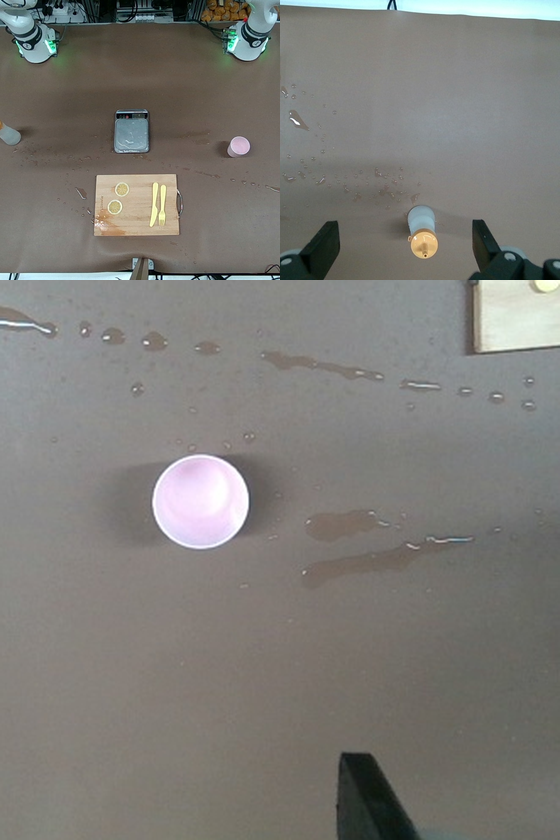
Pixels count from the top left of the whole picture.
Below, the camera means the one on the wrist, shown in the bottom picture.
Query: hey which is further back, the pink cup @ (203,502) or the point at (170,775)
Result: the point at (170,775)
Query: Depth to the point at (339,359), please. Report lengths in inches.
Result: 23.4 inches
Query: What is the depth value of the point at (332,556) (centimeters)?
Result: 63.9 centimeters
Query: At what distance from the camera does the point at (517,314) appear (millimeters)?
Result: 593 millimeters
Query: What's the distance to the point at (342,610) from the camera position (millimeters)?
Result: 655 millimeters
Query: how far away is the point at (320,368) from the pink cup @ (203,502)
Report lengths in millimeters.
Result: 160 millimeters
